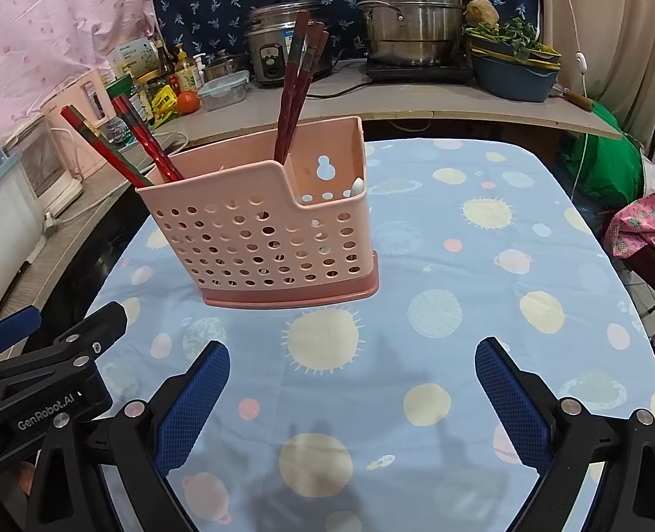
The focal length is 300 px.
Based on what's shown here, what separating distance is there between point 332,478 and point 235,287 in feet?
0.615

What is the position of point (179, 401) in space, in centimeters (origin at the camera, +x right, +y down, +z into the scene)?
(-4.2, 3.7, 7.2)

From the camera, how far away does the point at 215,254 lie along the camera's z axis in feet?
0.824

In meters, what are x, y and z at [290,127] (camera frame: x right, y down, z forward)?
(-0.029, -0.101, 0.208)

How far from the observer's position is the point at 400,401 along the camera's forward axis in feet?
0.681

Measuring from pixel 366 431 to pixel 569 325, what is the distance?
0.657 feet

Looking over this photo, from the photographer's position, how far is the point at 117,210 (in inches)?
23.14

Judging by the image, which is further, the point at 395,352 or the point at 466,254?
the point at 466,254

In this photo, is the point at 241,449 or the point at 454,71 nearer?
the point at 241,449

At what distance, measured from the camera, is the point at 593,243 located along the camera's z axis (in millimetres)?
262

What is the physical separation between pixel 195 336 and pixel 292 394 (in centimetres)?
12.3

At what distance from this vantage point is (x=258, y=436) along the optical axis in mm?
208

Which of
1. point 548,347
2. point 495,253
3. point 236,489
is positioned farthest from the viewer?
point 495,253

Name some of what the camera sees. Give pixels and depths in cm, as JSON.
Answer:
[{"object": "tall dark chopsticks", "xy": [297, 90], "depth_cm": 19.1}, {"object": "small white utensil", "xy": [359, 185], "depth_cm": 20.8}, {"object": "holder", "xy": [263, 233], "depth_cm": 22.8}]

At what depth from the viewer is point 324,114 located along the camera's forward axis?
54.9 centimetres

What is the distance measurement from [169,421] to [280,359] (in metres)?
0.192

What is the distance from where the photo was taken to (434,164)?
0.416 m

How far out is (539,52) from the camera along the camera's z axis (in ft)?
1.358
